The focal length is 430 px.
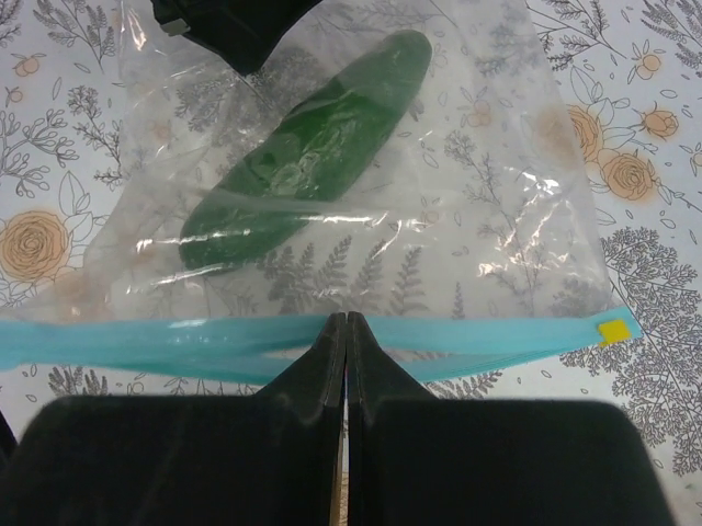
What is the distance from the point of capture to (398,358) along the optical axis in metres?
0.222

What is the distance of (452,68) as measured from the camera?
251mm

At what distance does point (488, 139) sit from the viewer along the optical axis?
0.244 metres

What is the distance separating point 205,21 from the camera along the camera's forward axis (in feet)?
0.602

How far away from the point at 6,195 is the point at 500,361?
283mm

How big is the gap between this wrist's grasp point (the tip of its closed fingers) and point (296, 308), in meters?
0.083

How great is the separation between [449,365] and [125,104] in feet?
0.759

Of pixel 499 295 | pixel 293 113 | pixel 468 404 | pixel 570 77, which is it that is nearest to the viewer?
pixel 468 404

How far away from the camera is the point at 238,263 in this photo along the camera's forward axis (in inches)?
8.28

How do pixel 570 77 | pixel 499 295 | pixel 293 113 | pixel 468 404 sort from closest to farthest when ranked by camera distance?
pixel 468 404 < pixel 293 113 < pixel 499 295 < pixel 570 77

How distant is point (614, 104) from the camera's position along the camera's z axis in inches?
9.78

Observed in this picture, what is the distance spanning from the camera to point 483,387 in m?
0.222

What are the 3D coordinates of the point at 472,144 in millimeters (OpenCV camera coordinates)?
(68, -70, 243)

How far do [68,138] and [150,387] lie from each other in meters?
0.148

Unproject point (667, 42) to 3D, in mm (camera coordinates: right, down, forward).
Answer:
(189, -135, 255)

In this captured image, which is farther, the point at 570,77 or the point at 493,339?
the point at 570,77

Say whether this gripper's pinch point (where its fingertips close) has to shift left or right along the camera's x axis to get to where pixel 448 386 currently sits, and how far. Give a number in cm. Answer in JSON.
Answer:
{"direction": "right", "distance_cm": 5.1}

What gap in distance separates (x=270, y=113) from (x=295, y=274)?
0.094 metres

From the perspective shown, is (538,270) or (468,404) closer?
(468,404)

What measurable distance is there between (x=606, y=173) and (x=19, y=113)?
336 millimetres

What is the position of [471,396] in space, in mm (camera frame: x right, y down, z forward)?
(62, 66, 221)

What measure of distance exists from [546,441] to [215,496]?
0.079ft

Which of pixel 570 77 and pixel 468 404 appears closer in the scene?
pixel 468 404

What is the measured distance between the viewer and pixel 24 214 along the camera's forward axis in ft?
0.767

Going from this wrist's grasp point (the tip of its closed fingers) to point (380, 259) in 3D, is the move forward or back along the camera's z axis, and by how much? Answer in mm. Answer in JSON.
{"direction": "forward", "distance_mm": 83}

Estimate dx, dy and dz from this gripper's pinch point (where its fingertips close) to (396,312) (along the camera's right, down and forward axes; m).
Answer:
(0.025, 0.005, 0.078)

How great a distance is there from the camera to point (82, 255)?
0.230 meters
